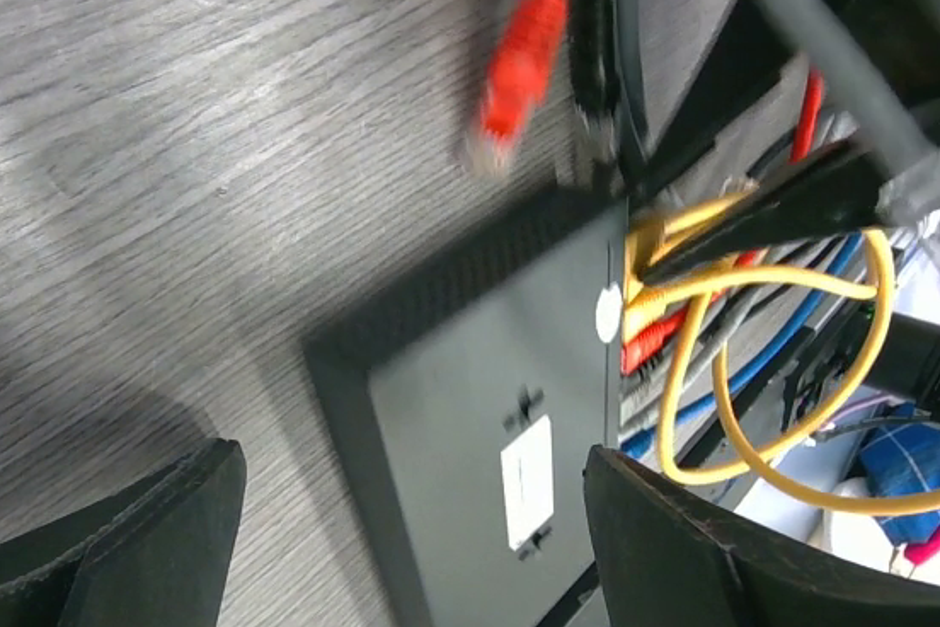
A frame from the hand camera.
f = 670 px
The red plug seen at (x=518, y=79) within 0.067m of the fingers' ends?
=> no
